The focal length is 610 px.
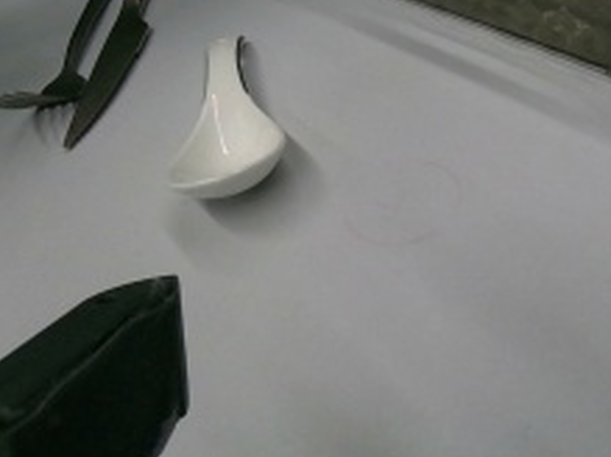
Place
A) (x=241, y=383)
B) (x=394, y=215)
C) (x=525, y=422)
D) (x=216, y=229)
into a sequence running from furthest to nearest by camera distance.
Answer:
(x=216, y=229) > (x=394, y=215) > (x=241, y=383) > (x=525, y=422)

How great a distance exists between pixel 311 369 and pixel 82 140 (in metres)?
0.170

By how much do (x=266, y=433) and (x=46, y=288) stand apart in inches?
4.15

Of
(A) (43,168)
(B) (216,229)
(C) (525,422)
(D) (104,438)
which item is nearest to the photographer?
(D) (104,438)

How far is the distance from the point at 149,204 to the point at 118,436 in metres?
0.169

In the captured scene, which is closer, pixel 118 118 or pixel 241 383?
pixel 241 383

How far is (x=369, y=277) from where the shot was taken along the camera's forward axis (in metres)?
0.180

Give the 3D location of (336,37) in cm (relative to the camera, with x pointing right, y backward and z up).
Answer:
(1.5, -28.4, 8.8)

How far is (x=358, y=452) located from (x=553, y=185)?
0.334ft

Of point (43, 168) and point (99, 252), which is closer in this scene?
point (99, 252)

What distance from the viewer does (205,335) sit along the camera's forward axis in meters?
0.185

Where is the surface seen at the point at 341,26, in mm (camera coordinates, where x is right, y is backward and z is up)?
(18, -289, 95)

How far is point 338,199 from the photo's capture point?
0.683 feet

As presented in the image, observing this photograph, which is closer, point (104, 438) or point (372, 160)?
point (104, 438)

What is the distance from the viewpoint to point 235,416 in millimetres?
162

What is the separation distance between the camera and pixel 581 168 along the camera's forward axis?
18.4cm

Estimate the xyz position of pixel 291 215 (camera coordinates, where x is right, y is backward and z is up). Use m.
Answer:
(-0.004, -0.209, 0.004)

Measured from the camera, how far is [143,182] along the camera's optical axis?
0.248 meters

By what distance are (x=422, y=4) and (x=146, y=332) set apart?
247mm

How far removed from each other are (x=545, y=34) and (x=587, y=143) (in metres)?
0.058

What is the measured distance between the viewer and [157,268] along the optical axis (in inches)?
8.32

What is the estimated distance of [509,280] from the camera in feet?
0.538

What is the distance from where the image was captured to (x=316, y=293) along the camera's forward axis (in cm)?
18.2
